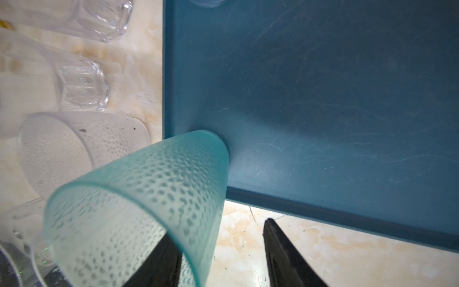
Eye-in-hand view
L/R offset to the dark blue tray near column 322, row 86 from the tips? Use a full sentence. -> Compared with the fingertips, the dark blue tray near column 322, row 86 sits off to the side by 8.4 centimetres right.
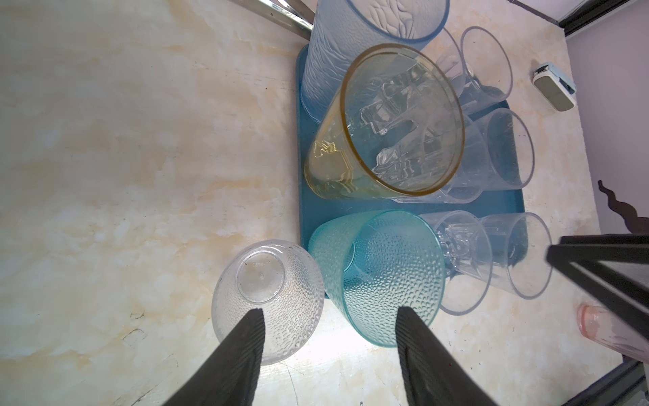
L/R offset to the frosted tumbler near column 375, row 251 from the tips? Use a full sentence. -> Compared with the fingertips, the frosted tumbler near column 375, row 251 sits off to the side by 4.6 centimetres right.
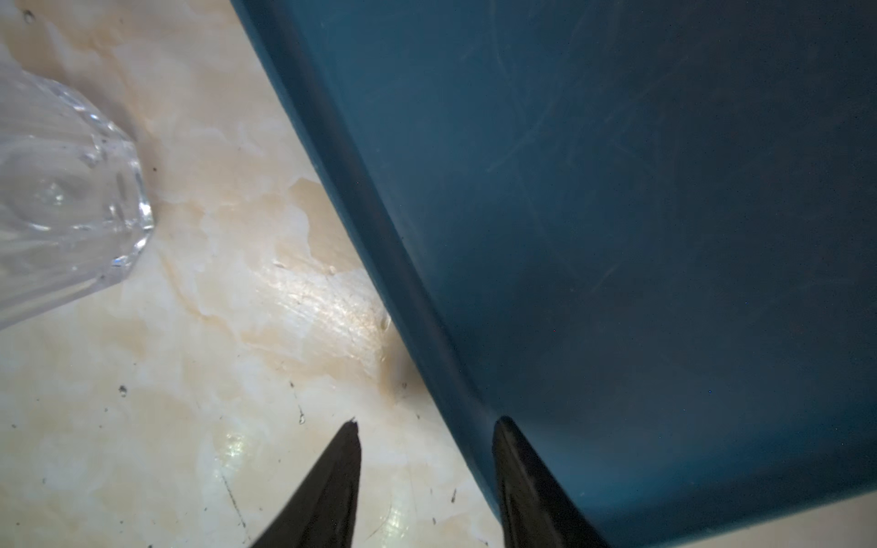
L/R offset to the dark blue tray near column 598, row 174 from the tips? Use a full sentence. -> Compared with the fingertips, the dark blue tray near column 598, row 174 sits off to the side by 5.0 centimetres right.
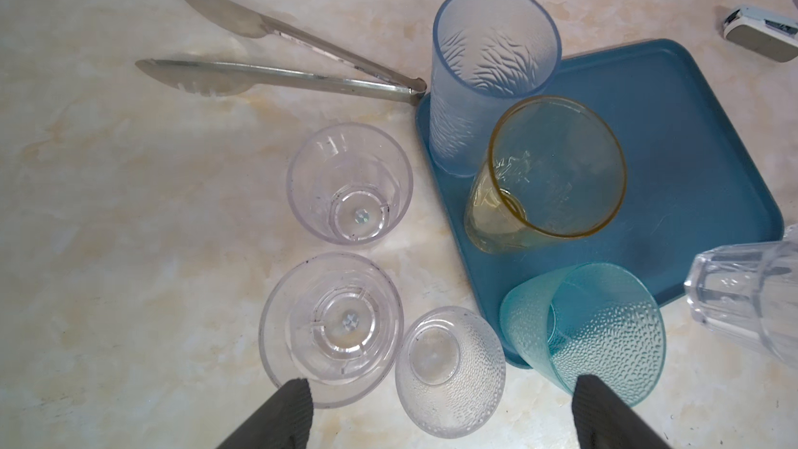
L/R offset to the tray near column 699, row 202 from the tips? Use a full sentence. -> Compared with the fingertips, the tray near column 699, row 202 sits off to the side by 30.0 centimetres right.
